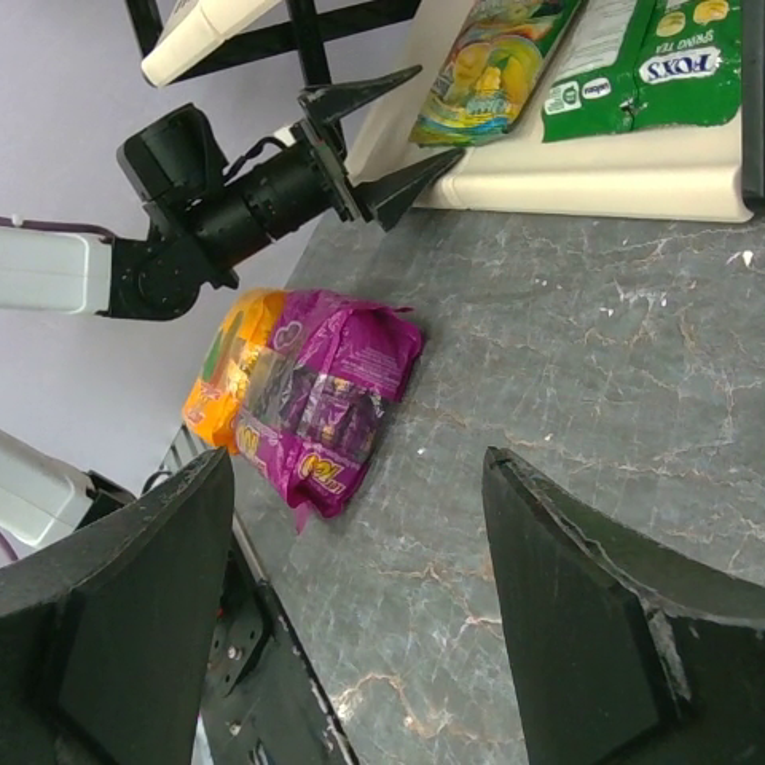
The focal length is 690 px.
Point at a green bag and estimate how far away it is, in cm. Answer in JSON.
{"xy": [687, 72], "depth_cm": 33.2}
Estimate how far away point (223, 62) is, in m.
0.644
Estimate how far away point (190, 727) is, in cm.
11.3
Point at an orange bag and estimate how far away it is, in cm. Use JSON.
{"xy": [219, 391], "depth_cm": 61.9}
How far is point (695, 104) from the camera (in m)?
0.330
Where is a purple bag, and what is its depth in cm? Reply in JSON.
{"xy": [330, 375], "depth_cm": 47.6}
